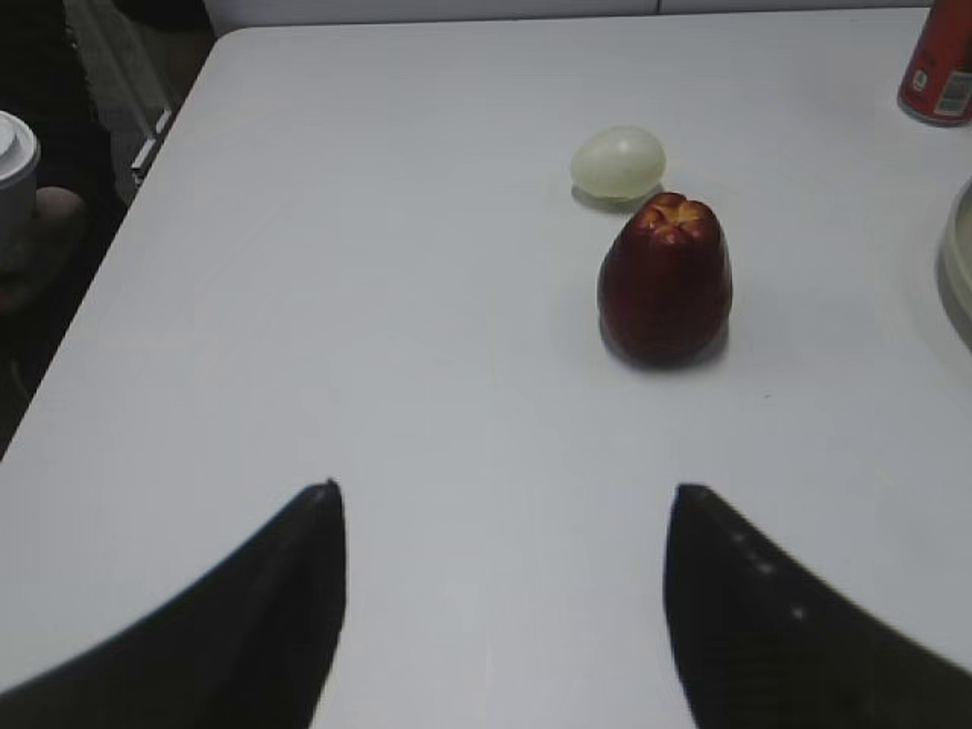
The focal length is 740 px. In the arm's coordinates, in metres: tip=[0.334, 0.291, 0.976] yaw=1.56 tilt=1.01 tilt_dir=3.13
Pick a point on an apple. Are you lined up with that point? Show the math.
Apple: pixel (667, 278)
Where the gripper would land if it went straight down: below the image
Error right in the image ≈ 0.086 m
Error up in the image ≈ 0.208 m
Image right, in the arm's axes = (cos(yaw), sin(yaw)) = (cos(1.56), sin(1.56)) = (0.011, 1.000)
Image up, in the arm's axes = (-sin(yaw), cos(yaw)) = (-1.000, 0.011)
Move = error right × image right + error up × image up = 0.086 × (0.011, 1.000) + 0.208 × (-1.000, 0.011) = (-0.207, 0.088) m
New position = tip + move = (0.334, 0.291) + (-0.207, 0.088) = (0.127, 0.379) m
Distance to move = √((-0.207)² + 0.088²) = 0.225 m
Lined up (within 0.02 m)? 0.225 ≥ 0.02, so no
